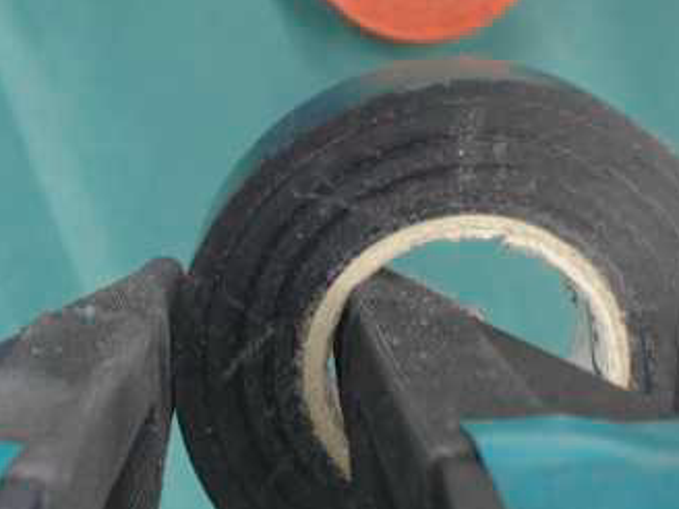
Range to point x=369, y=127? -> 13.4 cm
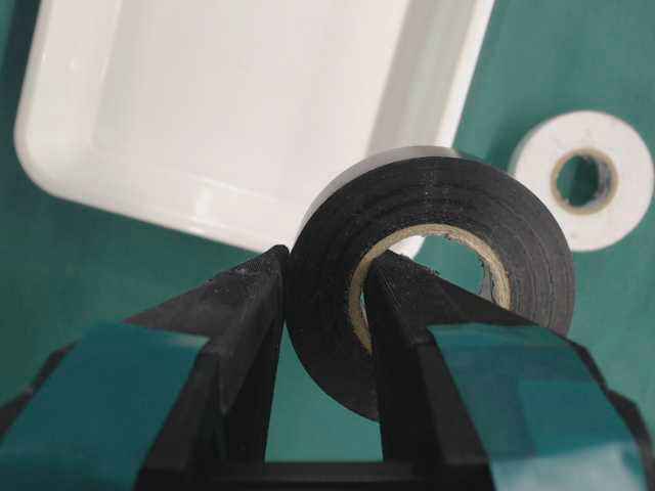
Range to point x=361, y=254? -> 14.1 cm
